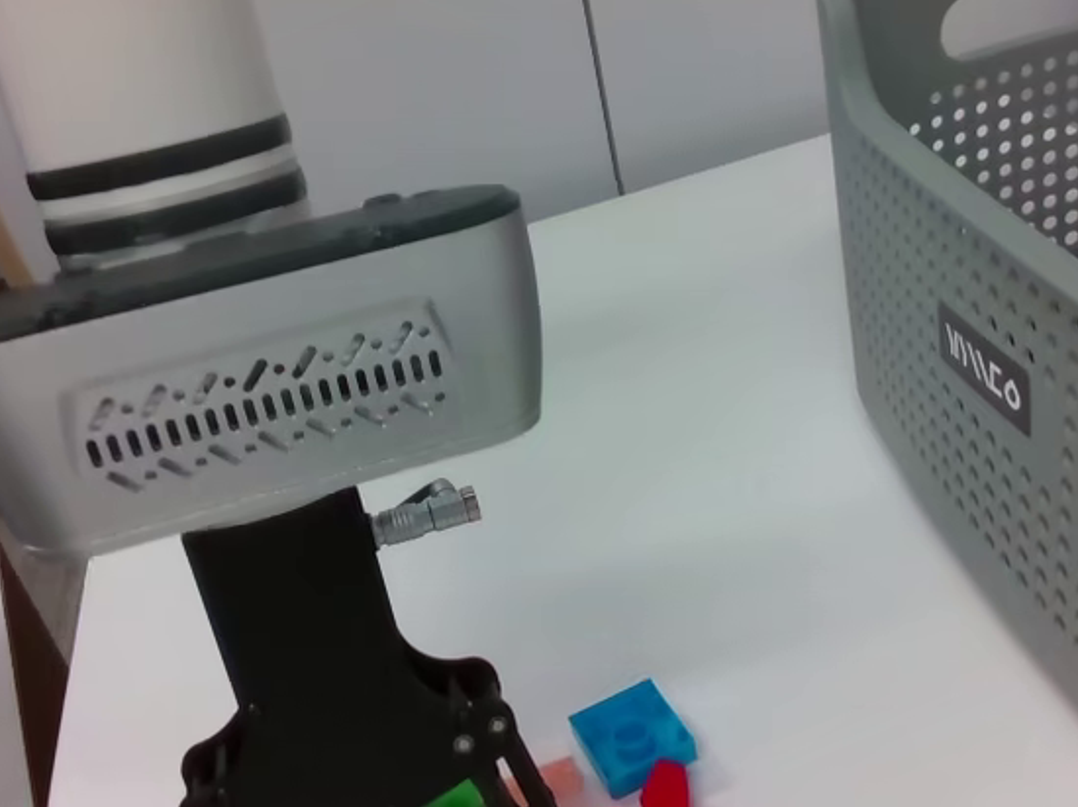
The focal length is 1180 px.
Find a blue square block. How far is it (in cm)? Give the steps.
Pixel: (632, 731)
Edges: (590, 760), (676, 717)
Apparent span = √((676 - 590)² + (760 - 717)²) = 96 px
Real span ≈ 3.1 cm
Depth = focal length · real span / apparent span = 1180 · 3.1 / 96 = 38.1 cm
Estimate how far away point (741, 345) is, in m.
0.59
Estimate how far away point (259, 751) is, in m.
0.28
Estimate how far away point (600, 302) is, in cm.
66.1
